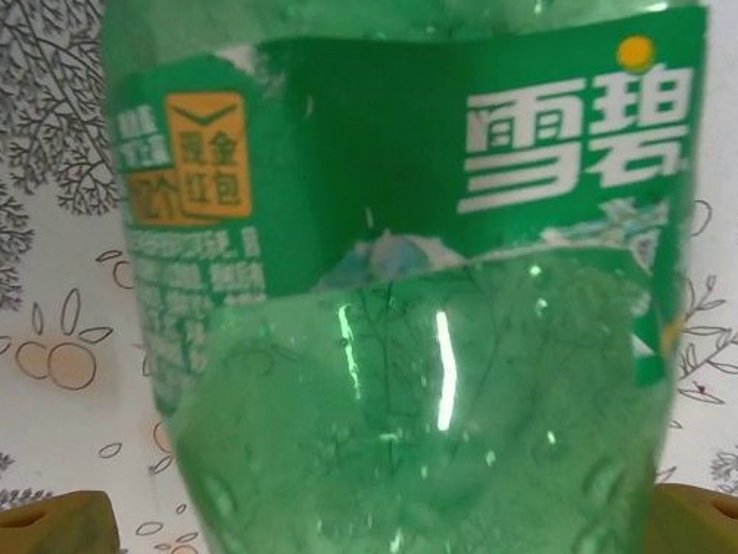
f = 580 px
If I'm looking through this camera, how far away is pixel (725, 458)? I need it in millimeters.
That's 114 mm.
Quick one: depth of pixel (724, 454)? I need it in millimeters.
114 mm.
how far is pixel (566, 550) from pixel (706, 404) in real life
I need it in millimeters.
They're about 55 mm apart.
